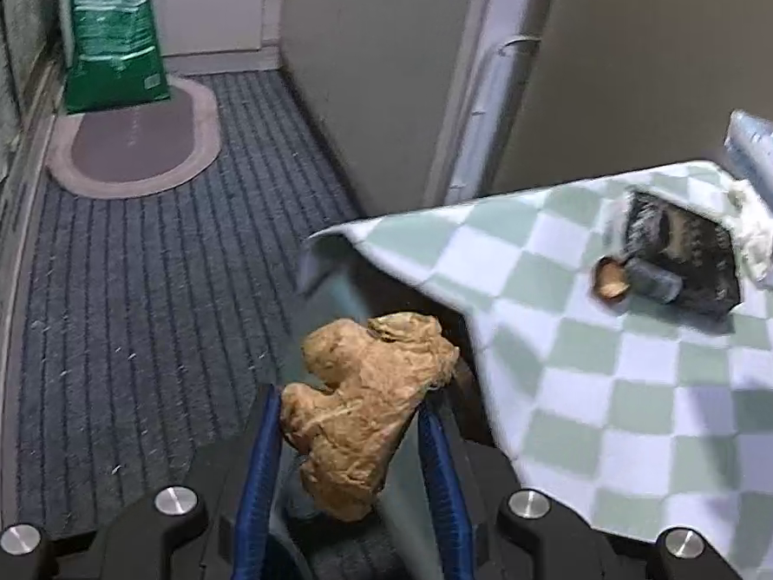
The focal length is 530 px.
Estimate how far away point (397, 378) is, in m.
0.11
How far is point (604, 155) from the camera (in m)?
0.47
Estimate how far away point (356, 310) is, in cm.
23.0
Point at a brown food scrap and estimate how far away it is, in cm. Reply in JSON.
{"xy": [376, 371], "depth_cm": 10.8}
